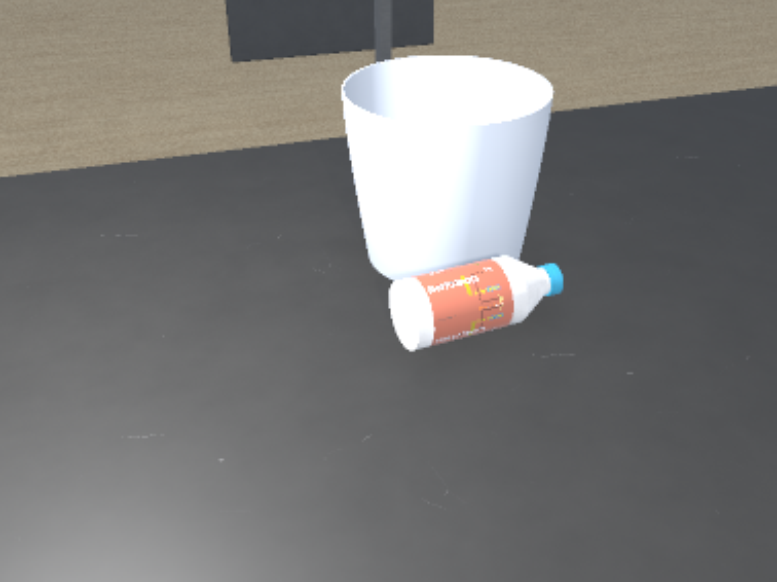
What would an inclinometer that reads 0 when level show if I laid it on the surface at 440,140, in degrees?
about 86°
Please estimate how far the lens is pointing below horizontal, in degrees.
about 31°
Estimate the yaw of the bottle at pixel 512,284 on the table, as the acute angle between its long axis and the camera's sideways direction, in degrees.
about 23°
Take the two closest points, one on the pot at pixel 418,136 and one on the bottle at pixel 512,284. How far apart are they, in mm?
about 25 mm
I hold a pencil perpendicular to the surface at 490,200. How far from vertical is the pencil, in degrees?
about 83°
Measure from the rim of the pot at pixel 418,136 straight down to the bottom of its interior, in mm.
about 181 mm
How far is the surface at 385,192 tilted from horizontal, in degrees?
about 83°
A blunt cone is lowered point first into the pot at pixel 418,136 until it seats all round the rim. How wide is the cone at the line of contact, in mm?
about 202 mm
